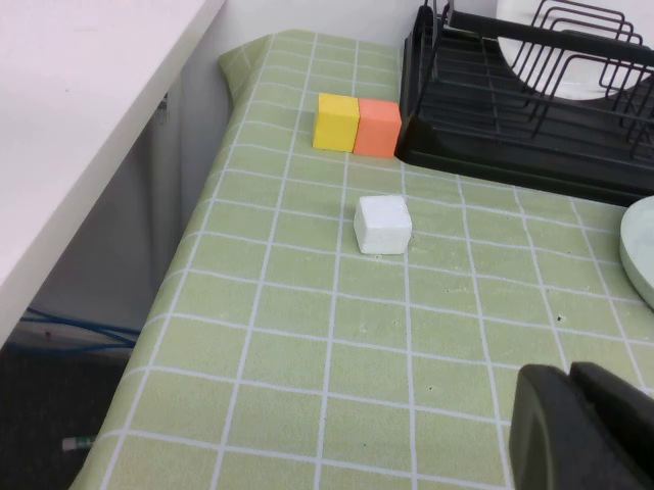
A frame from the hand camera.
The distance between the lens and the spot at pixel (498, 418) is 14 inches.
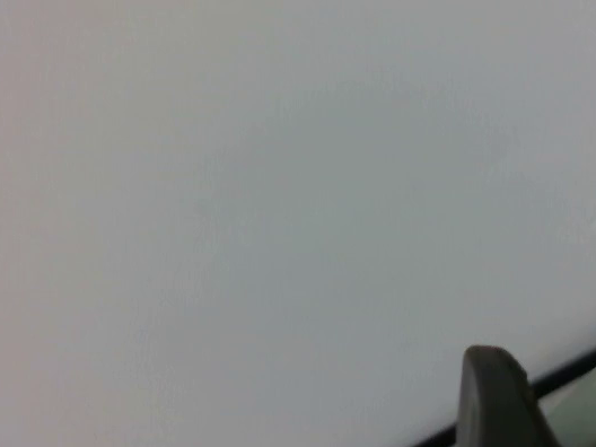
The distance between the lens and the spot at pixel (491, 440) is 3 inches.
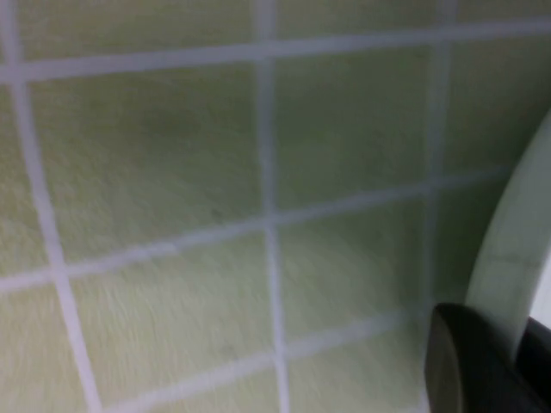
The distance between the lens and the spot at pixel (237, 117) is 5 inches.
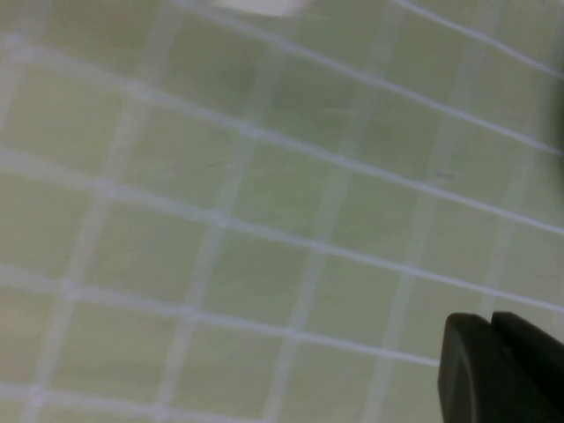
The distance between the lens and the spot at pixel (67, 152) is 9 inches.
